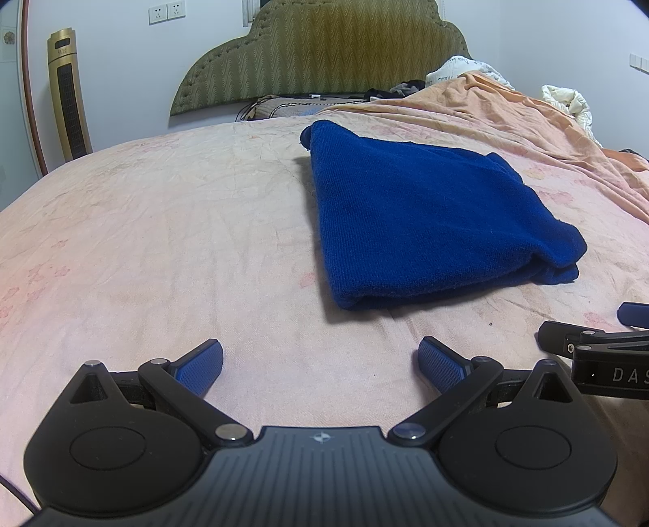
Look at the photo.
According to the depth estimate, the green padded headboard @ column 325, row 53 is 126 cm from the camera.
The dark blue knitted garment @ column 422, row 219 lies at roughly 19 cm from the camera.
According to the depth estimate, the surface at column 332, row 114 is 68 cm from the camera.
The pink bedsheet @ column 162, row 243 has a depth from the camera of 23 cm.
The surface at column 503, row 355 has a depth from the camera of 14 cm.
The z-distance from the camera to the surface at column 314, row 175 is 25 cm.
